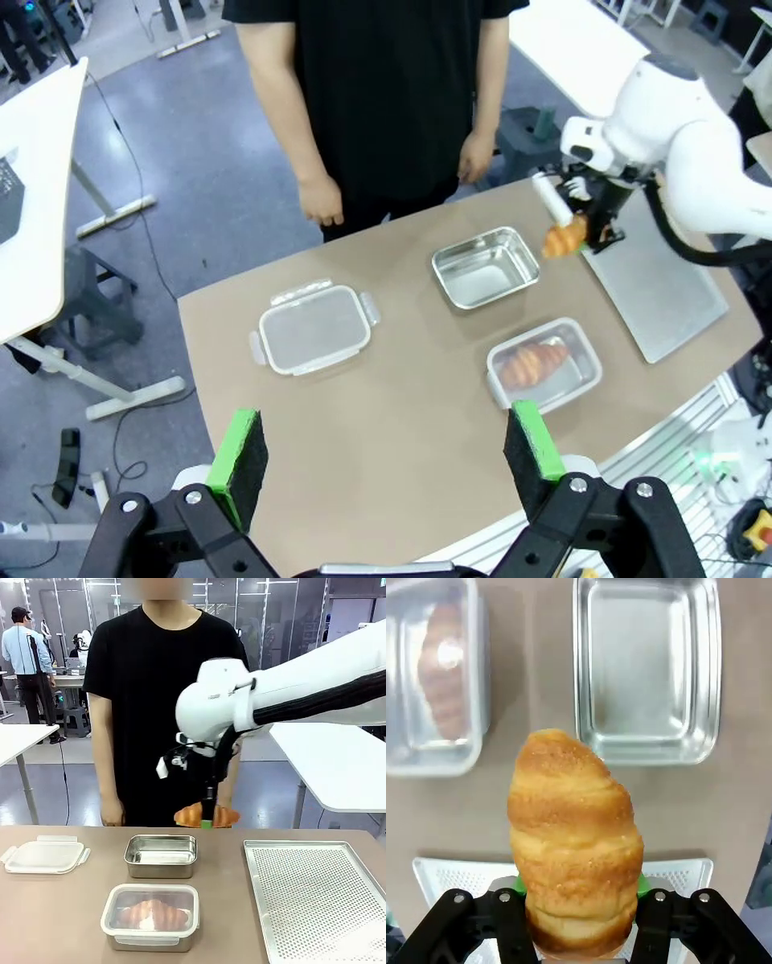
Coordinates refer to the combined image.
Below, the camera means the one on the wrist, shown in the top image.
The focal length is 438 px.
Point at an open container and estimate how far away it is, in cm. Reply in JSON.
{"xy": [485, 266], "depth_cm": 84.1}
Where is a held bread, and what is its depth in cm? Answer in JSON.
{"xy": [561, 236], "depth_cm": 61.2}
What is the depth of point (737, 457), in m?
0.692
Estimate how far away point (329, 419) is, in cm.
71.0
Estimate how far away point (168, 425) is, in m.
1.552
